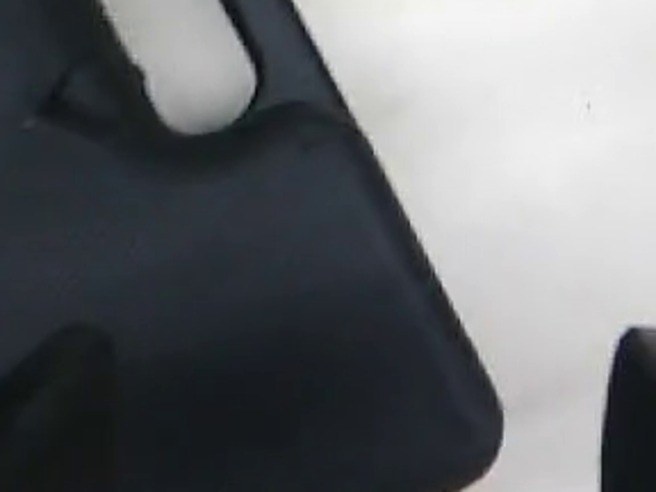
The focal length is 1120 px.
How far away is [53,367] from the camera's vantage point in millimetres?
103

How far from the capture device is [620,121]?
0.955ft

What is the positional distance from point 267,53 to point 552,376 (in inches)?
4.68

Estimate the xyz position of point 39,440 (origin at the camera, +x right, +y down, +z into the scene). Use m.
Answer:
(-0.024, 0.016, 0.094)

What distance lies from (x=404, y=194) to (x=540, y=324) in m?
0.048

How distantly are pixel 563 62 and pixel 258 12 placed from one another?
97 millimetres

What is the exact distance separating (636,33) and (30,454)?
235 mm

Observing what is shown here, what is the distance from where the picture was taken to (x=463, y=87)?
288 millimetres

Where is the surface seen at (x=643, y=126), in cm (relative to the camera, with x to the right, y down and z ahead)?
(8.2, -3.1, 29.2)

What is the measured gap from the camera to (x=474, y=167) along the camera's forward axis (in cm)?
28.9

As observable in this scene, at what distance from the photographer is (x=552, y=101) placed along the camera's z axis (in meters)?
0.290

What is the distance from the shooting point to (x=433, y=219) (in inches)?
11.36

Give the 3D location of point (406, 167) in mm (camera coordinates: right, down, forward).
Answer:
(20, -20, 288)

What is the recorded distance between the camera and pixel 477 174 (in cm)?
29.0

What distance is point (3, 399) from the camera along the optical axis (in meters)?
0.098

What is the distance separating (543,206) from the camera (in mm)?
289
